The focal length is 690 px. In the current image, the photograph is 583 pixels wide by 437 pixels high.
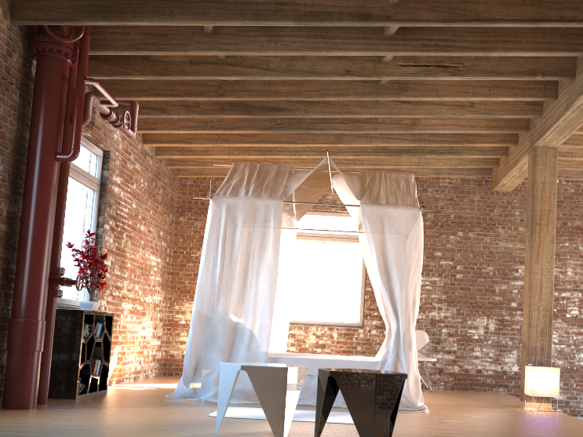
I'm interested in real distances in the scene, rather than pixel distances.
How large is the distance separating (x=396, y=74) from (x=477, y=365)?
17.5 ft

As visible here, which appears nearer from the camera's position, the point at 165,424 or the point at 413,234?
the point at 165,424

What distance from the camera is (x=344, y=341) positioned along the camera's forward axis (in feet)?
34.5

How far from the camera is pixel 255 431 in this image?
493 cm

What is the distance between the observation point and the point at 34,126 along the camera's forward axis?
6091mm

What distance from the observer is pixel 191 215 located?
11.1 metres

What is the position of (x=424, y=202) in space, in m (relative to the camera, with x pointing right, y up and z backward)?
(2.09, 0.25, -10.79)

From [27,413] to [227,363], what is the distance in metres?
1.84

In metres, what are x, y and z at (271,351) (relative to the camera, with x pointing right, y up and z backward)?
(-0.26, -1.72, -8.95)

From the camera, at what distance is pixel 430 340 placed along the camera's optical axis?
10408 millimetres

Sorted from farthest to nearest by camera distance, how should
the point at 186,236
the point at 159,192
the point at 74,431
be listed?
the point at 186,236
the point at 159,192
the point at 74,431

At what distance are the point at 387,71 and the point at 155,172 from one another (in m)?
4.31

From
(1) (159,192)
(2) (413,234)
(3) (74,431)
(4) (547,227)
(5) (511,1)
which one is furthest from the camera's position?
(1) (159,192)

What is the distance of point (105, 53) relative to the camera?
6.54 m

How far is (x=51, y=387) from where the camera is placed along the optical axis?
6.69 meters

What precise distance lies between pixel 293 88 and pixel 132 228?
300 cm

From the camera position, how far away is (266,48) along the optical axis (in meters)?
6.38

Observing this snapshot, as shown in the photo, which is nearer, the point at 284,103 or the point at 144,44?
the point at 144,44

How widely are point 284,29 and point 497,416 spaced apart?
166 inches

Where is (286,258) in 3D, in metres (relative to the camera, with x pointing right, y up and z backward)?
(-0.07, -0.52, -9.08)

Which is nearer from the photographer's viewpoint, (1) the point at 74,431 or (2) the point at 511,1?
(1) the point at 74,431

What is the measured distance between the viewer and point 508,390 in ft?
33.4

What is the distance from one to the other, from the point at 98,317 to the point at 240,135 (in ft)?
10.4
